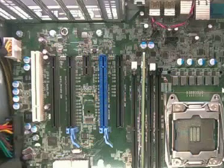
How much distance lies between the processor socket near (195, 131) and point (134, 13), point to point?
approximately 16.9 cm
Has the processor socket near (195, 131) got more than 12 cm of space between it and the camera? Answer yes or no.
yes
Straight-line distance, point (110, 12) to point (155, 19)?
approximately 6.4 cm
Checking: how far is point (2, 83) from point (45, 112)?
approximately 6.2 cm
If you measured straight from point (60, 151) to point (107, 111) with a ruler, what would you get?
approximately 8.1 cm
Can you tell how far point (60, 151) is from the camera?
approximately 30.3 cm
